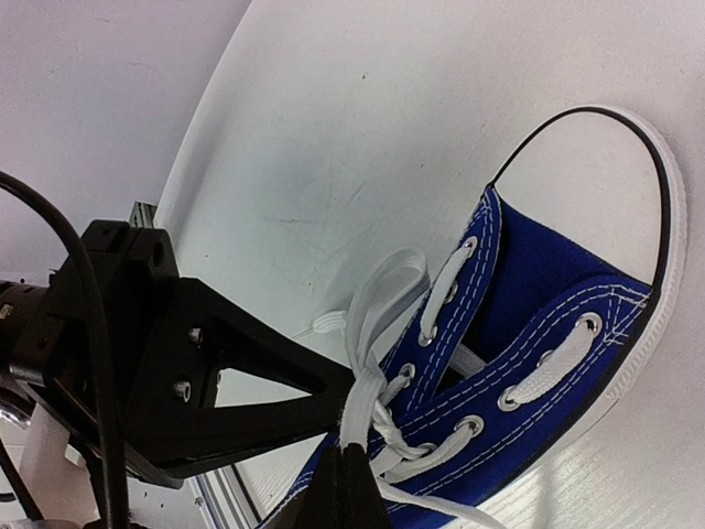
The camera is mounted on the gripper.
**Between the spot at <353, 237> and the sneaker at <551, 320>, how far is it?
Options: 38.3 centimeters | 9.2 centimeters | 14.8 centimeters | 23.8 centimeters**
14.8 centimeters

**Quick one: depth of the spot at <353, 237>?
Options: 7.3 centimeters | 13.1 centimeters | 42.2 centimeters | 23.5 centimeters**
23.5 centimeters

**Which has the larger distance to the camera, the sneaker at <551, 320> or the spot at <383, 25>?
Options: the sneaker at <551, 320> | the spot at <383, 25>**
the spot at <383, 25>

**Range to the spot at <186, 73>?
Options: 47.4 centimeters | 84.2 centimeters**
47.4 centimeters

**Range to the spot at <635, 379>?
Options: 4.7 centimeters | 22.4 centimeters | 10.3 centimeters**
10.3 centimeters

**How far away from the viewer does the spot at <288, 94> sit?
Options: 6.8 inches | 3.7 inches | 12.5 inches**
12.5 inches

